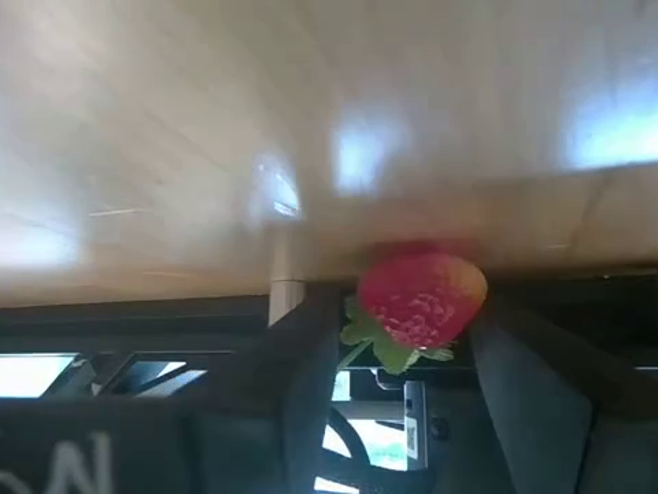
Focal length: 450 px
(1) does the surface at x=439, y=218 sit closer to the lens than the surface at x=616, y=271 does
True or false?
Solution: True
(2) Which one is farther, camera-wise: the surface at x=263, y=314 or the surface at x=569, y=364?
Solution: The surface at x=263, y=314
(3) Estimate the camera's range to the surface at x=553, y=367. Report lengths in centimeters.
Solution: 6.7 centimeters
(4) Under 4 centimeters from the camera, the surface at x=543, y=465? True or false?
Solution: False
